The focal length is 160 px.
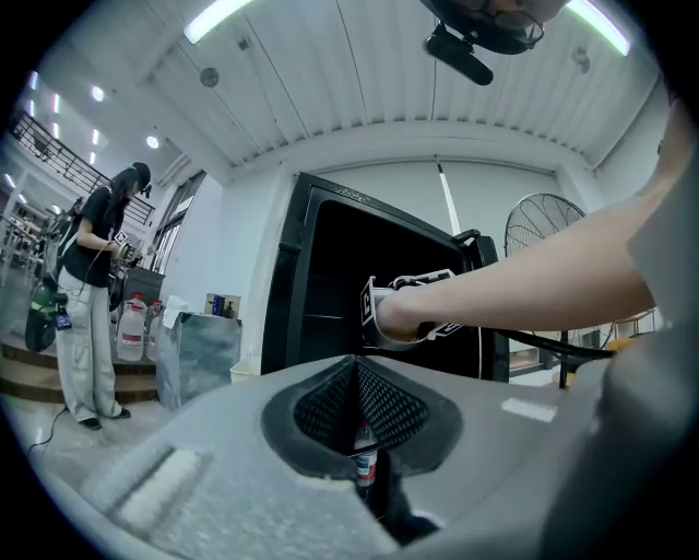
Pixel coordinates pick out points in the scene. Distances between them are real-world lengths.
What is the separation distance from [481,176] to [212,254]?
3165 mm

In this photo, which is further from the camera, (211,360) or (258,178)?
(258,178)

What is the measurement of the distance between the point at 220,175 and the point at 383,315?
2946 mm

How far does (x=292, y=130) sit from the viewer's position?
1.523 m

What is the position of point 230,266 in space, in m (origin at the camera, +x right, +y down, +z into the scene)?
(-1.216, -0.107, 1.447)

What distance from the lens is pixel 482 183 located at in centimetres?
132.6

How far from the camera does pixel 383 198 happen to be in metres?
1.511

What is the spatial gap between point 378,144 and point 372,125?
28.7 cm

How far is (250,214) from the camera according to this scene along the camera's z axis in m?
1.598

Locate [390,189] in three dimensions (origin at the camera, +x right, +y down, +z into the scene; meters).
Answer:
(0.396, -0.882, 1.525)

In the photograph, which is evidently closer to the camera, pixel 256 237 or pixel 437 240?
pixel 437 240

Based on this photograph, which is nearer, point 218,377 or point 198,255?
point 218,377

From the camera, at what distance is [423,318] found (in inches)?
7.30

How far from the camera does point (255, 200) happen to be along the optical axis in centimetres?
165.5

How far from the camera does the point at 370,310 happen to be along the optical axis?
0.682 feet

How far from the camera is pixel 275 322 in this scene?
0.138 metres

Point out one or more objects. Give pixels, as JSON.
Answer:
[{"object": "person", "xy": [94, 294]}]

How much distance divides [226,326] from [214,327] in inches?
4.06
